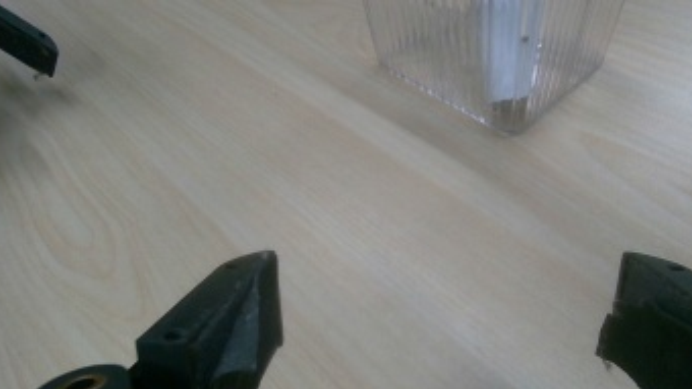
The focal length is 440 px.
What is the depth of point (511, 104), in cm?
19.9
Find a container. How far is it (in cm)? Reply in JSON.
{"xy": [495, 56], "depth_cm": 18.2}
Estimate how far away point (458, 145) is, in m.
0.213
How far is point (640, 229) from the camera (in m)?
0.177
